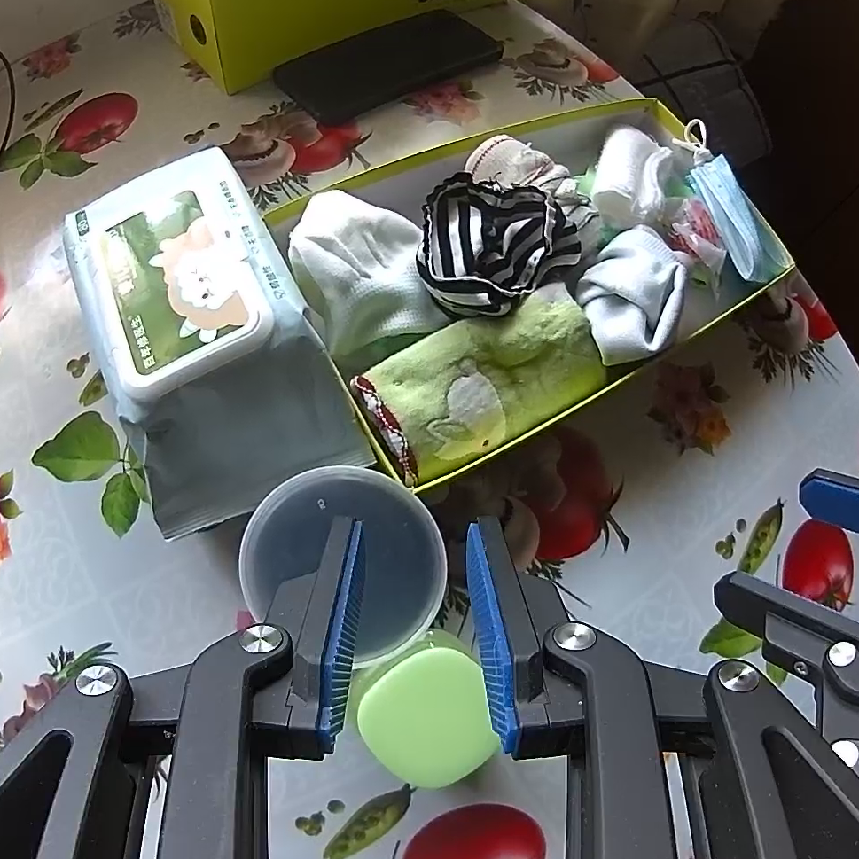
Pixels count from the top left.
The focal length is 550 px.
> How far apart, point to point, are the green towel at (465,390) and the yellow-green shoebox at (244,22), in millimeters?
277mm.
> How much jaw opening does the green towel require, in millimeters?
56mm.
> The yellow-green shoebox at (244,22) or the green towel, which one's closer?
The green towel.
